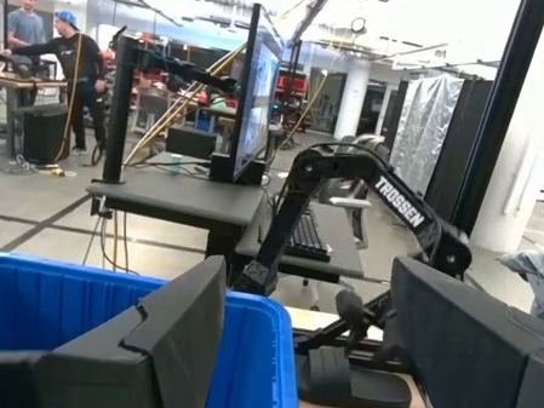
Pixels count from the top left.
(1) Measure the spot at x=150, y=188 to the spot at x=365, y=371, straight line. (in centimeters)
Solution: 71.8 cm
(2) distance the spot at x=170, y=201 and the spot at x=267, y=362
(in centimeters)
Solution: 62.3 cm
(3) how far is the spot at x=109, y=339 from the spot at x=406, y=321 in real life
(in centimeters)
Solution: 6.8 cm
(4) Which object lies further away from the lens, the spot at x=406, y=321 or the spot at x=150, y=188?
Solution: the spot at x=150, y=188
